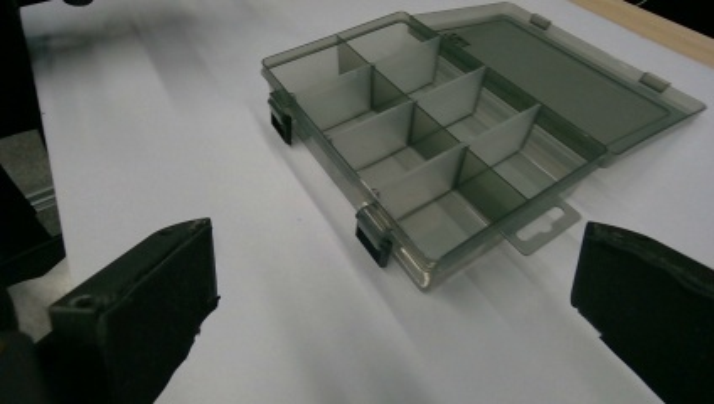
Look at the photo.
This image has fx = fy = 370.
How far off is the spot at pixel [590, 303] from whoever took this picture? Answer: 8.0 centimetres.
How far back is the spot at pixel [221, 71] relative to the spot at pixel [551, 115], as seen by the camera? Answer: 10.2 centimetres.
Which lies at a shorter distance from the camera: the spot at pixel [598, 110] or the spot at pixel [263, 29]? Answer: The spot at pixel [598, 110].
Depth reading at the spot at pixel [536, 219]? Answer: 19.1 centimetres.
The spot at pixel [303, 31] is how far from the camera? Answer: 36.7 centimetres.
Q: distance between the spot at pixel [303, 31] and the spot at pixel [221, 71]? Answer: 9.5 centimetres.
